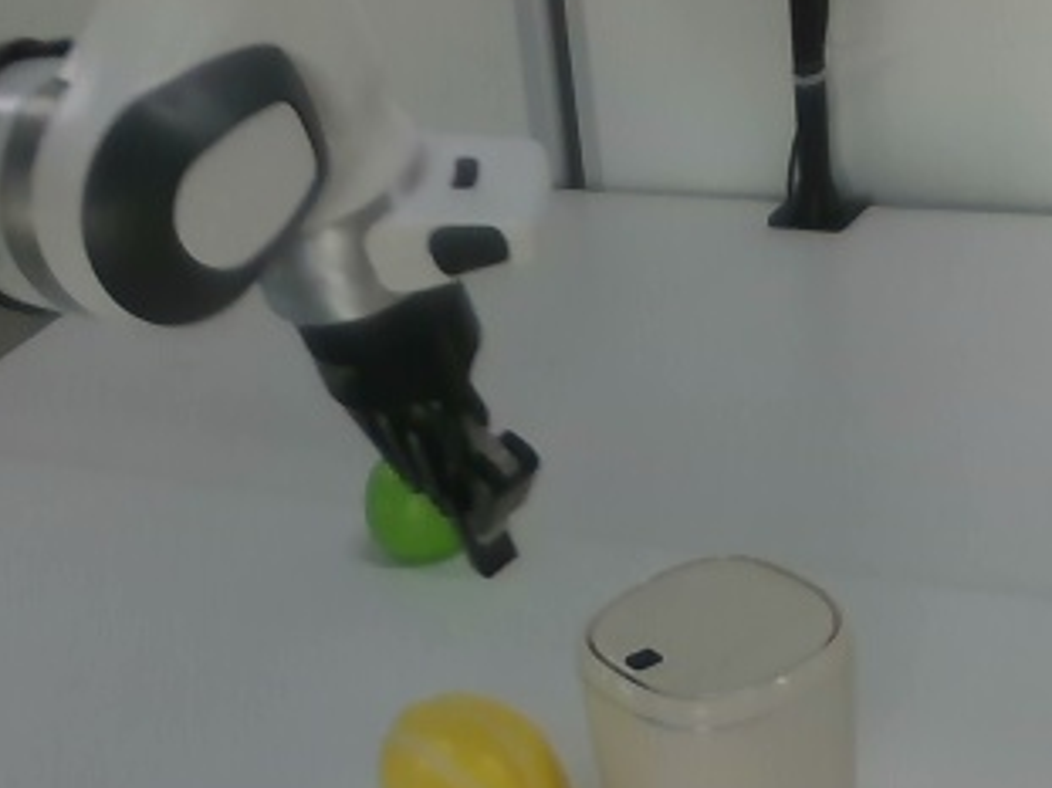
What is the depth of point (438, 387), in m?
0.88
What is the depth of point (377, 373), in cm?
87.3
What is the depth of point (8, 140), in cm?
73.8
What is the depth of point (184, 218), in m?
0.73
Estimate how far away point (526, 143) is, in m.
0.85
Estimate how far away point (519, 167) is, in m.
0.84
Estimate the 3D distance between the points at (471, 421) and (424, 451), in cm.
2.9
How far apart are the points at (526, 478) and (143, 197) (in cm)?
24.9
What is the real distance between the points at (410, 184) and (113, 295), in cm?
14.9
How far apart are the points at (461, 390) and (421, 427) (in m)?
0.03
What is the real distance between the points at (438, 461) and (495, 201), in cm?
14.3
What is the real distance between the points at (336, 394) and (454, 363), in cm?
5.4
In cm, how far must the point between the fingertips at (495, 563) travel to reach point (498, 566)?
1.7
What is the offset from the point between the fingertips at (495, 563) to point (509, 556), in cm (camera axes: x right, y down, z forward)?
0.7, -0.3, -1.6
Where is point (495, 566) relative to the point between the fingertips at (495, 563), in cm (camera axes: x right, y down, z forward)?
0.0, 0.2, -1.8
